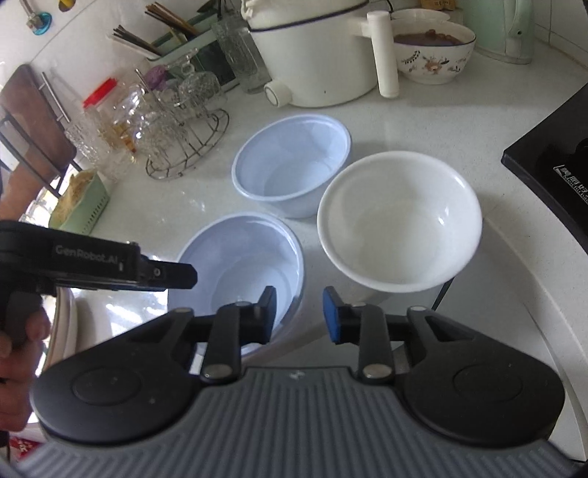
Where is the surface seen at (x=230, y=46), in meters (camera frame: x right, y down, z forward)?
(-0.113, -0.304, 0.381)

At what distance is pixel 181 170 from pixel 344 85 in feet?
0.869

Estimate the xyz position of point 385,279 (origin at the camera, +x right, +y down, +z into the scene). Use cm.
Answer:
(6.9, 4.2, 20.3)

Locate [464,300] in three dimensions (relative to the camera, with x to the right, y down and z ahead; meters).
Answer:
(0.135, 0.061, 0.184)

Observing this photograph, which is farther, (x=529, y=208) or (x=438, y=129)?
(x=438, y=129)

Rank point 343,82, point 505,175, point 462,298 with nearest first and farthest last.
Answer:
point 462,298 → point 505,175 → point 343,82

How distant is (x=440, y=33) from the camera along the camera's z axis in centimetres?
31.8

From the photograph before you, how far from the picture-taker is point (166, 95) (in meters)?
0.360

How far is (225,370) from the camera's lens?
0.182 ft

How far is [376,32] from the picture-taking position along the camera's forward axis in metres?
0.232

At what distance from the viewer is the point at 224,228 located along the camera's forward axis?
0.683 ft

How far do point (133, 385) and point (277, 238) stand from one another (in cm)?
15.8

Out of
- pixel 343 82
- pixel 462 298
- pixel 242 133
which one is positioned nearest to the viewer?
pixel 462 298

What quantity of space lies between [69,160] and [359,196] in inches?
25.11

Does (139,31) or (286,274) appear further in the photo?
(139,31)

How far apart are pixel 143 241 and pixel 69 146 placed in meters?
0.388

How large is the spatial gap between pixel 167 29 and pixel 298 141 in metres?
0.441

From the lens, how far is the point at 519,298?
6.43 inches

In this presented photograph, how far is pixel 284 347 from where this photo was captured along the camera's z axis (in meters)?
0.203

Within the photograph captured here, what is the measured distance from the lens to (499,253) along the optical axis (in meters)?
0.187

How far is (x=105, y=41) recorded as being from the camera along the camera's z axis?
0.371 meters

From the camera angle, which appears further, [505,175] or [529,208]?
[505,175]

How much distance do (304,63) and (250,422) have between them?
13.86 inches
